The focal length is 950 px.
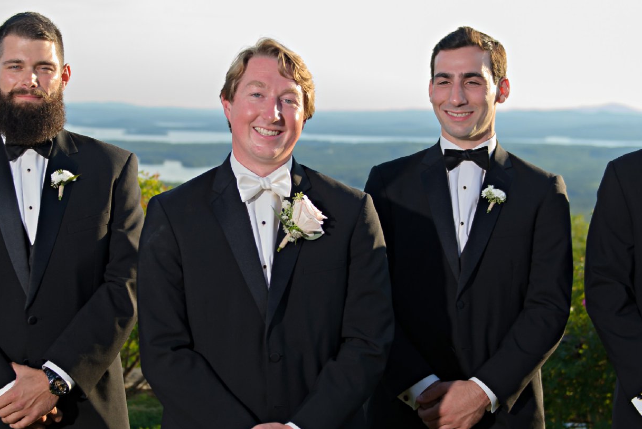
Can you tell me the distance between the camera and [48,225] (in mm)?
4215

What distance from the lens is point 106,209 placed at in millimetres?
4344

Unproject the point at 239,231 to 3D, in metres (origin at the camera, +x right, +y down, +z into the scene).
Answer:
(-0.33, 0.07, 3.78)

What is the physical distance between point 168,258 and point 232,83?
75cm

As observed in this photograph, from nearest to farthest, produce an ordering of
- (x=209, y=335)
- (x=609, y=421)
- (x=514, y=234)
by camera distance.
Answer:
(x=209, y=335) < (x=514, y=234) < (x=609, y=421)

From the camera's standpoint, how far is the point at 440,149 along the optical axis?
4596mm

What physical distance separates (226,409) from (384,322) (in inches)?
29.0

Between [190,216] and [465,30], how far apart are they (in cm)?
170

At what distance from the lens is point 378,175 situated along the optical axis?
15.4ft

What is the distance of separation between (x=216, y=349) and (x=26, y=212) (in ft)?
3.93

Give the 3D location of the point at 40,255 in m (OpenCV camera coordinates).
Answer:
(-1.26, 0.18, 4.17)

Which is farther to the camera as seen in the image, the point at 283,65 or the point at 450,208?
the point at 450,208

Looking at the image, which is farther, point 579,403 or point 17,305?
point 579,403

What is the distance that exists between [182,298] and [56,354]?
734 mm

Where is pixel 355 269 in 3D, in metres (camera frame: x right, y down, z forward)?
(0.14, 0.22, 3.87)

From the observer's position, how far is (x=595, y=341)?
830 centimetres

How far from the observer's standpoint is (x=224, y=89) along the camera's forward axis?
12.7 ft

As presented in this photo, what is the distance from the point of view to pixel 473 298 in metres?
4.41

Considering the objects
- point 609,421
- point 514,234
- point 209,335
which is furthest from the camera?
point 609,421

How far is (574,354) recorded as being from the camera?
840 centimetres

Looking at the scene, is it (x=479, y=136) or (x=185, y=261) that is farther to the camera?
(x=479, y=136)

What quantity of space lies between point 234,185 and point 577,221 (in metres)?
9.02

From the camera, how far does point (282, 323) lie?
3.75 metres
